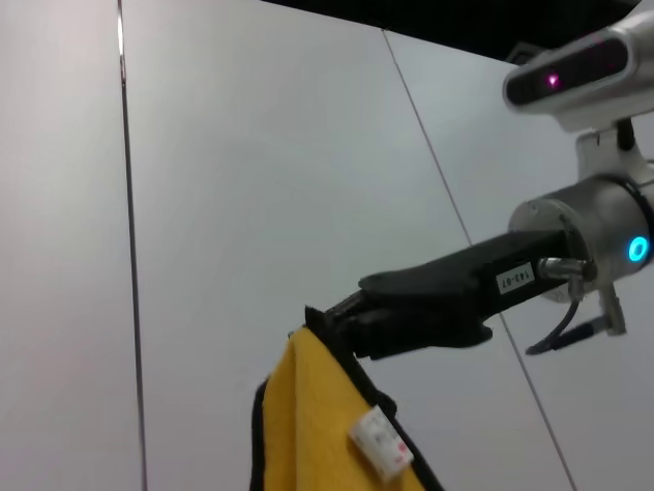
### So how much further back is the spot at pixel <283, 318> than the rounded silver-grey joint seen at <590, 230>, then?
About 19.5 centimeters.

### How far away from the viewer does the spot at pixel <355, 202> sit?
About 63.8 centimeters.

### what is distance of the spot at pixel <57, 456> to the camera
About 40.6 centimeters.

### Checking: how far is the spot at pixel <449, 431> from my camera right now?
About 53.5 centimeters.

